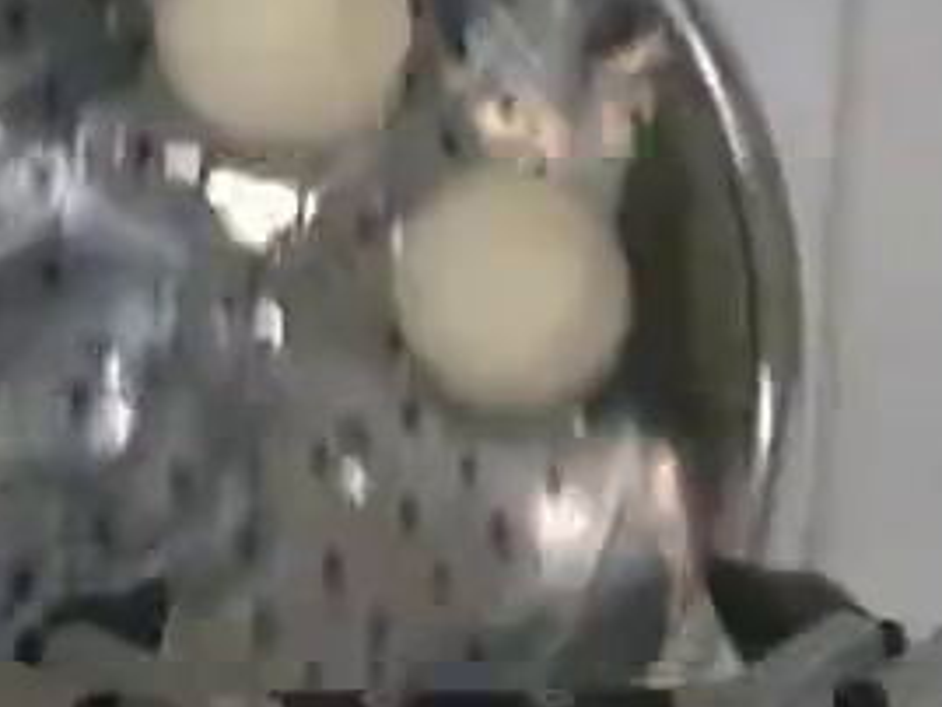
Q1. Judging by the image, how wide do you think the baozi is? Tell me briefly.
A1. Something like 2.7 in.

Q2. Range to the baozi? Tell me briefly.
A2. The camera is 12.7 in from the baozi.

